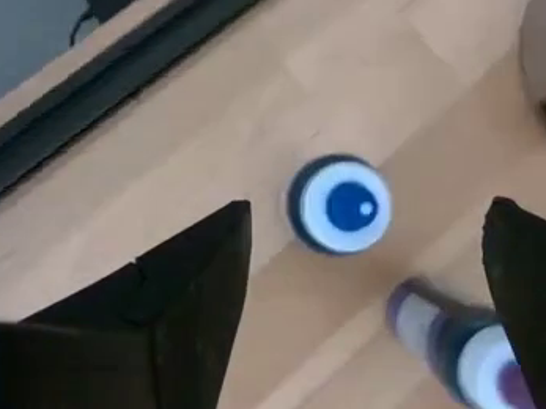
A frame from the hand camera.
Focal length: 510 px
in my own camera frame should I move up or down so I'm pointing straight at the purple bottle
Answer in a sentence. Head down to aim at the purple bottle.
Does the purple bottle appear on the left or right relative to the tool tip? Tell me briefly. My answer: right.
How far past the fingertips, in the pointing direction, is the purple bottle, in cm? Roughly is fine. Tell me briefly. Approx. 5 cm.
